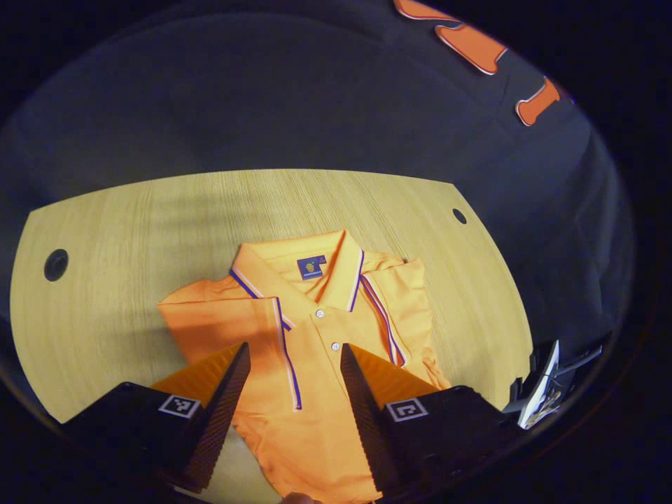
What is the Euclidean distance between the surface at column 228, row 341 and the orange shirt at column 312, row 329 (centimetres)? 9.4 cm
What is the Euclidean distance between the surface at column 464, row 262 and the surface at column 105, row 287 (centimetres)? 59.4 cm
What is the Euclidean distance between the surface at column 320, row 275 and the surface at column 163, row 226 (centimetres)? 22.5 cm
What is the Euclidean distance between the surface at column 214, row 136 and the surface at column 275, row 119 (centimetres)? 8.5 cm
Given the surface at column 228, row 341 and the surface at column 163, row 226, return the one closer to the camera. The surface at column 228, row 341
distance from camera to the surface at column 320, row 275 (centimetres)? 27.7 cm
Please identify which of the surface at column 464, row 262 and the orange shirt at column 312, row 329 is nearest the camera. The orange shirt at column 312, row 329
